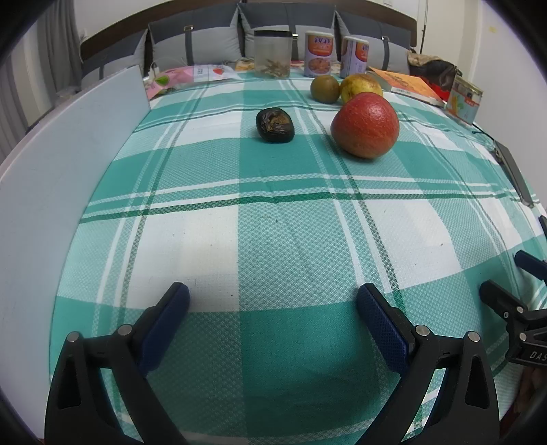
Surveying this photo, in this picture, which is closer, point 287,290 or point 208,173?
point 287,290

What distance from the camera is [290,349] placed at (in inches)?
3.67

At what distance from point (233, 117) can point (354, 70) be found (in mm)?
371

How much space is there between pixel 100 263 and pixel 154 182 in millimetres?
88

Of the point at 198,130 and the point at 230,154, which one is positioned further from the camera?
the point at 198,130

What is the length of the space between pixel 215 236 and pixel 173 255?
0.102ft

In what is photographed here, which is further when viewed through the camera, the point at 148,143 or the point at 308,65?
the point at 308,65

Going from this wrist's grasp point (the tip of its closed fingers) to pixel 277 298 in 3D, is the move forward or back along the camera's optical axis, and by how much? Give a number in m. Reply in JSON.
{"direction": "back", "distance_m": 0.020}

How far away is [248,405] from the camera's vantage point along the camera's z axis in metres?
0.075

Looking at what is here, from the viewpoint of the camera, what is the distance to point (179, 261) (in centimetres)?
12.5

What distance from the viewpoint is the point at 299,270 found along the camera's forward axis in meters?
0.120

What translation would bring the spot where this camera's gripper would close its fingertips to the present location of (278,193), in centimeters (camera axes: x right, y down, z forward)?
(0.6, -5.9, 2.8)

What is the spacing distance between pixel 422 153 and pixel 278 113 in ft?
0.610

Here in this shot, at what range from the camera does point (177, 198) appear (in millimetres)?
159

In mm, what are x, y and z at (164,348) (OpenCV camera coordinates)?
(-46, 53, 72)

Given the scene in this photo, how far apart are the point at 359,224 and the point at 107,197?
231 mm

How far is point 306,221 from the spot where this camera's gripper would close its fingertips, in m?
0.047

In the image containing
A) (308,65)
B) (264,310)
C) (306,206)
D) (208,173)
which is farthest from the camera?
(308,65)

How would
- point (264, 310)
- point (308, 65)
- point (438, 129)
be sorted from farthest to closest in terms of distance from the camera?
point (308, 65) → point (438, 129) → point (264, 310)

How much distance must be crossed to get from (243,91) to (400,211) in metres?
0.318

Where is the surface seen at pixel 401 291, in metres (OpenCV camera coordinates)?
(0.081, 0.040, 0.108)

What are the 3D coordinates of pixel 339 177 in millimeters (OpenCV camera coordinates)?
(58, -42, 170)

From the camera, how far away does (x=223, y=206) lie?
0.152 m

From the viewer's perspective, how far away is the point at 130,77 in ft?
0.718

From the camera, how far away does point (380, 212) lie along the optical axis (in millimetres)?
146

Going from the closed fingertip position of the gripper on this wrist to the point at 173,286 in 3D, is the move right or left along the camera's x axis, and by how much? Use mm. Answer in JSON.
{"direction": "left", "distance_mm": 51}

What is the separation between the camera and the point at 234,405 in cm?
7.5
